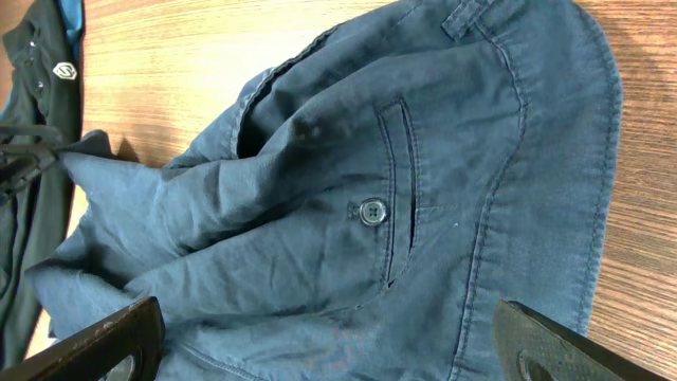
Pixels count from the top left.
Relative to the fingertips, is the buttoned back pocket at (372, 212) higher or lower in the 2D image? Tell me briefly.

The buttoned back pocket at (372, 212) is higher in the 2D image.

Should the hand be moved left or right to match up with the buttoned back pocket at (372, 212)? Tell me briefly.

The buttoned back pocket at (372, 212)? right.

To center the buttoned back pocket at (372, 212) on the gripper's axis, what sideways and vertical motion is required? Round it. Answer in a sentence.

You'd move 1 inch to the right and 1 inch down.

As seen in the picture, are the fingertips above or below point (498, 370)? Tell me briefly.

In the picture, the fingertips are above point (498, 370).

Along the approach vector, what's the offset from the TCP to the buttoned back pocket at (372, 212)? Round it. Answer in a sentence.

I'd say 4 inches.

